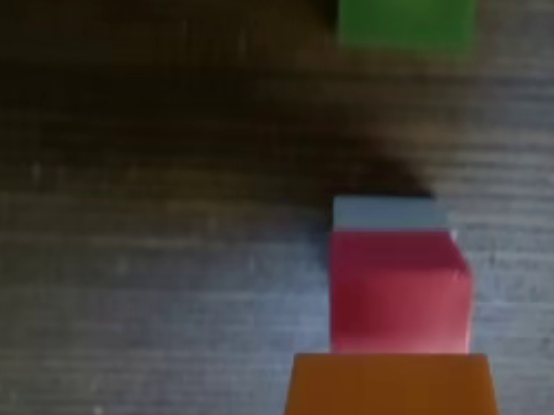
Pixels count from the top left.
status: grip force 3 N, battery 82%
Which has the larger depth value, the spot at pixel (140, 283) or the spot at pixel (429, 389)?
spot at pixel (140, 283)
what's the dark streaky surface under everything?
It looks like a wood-grain surface, probably a tabletop.
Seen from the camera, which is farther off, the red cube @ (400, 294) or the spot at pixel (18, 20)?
spot at pixel (18, 20)
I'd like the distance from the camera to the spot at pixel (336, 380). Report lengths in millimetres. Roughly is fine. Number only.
93
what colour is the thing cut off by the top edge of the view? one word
Green
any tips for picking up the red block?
Grip opposite sides, avoid bumping neighbours.
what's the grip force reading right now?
The grip force is 3 N.
